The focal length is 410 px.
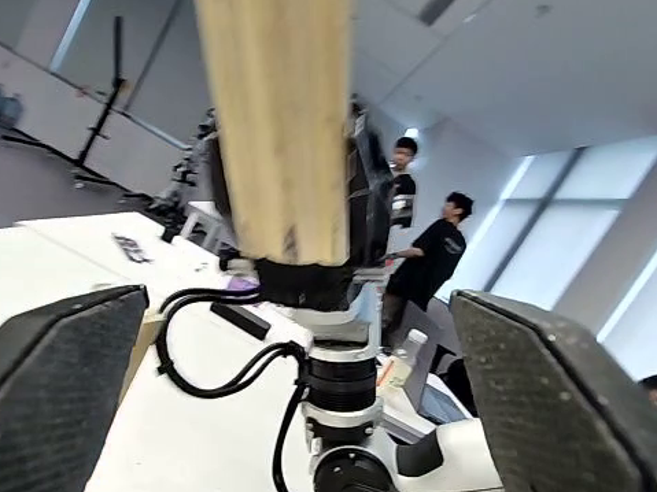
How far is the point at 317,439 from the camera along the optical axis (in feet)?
1.113

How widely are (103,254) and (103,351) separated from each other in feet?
3.004

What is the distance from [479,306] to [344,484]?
299 millimetres

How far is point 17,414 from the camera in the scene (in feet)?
0.174

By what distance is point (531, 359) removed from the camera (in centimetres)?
6.6

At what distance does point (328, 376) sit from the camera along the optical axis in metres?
0.320

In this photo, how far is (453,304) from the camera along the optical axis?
0.100m

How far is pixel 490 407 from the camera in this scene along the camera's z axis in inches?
3.16

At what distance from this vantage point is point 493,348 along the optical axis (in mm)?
80

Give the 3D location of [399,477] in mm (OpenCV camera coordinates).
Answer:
(61, 197, 340)

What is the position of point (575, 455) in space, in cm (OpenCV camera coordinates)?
(3.3, 2.8, 5.5)

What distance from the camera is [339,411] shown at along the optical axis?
327 millimetres

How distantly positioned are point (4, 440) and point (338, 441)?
12.51 inches

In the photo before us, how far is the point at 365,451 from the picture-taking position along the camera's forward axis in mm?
330

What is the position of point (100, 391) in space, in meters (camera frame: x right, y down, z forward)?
(-0.044, 0.028, 0.076)
